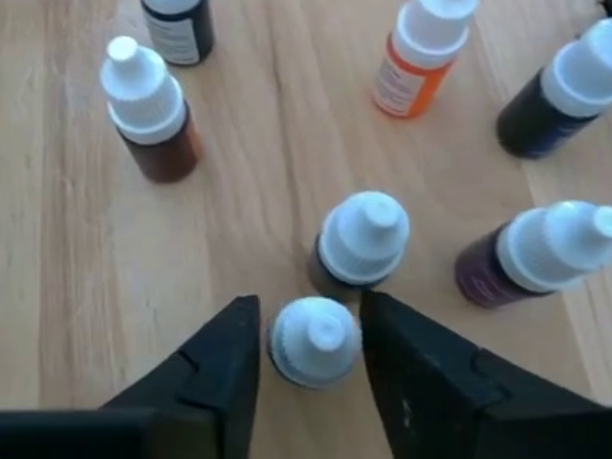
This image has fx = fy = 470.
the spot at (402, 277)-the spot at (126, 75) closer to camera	spot at (126, 75)
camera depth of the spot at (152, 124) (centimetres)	10
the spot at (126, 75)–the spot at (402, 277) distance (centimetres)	9
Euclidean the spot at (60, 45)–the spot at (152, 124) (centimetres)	7
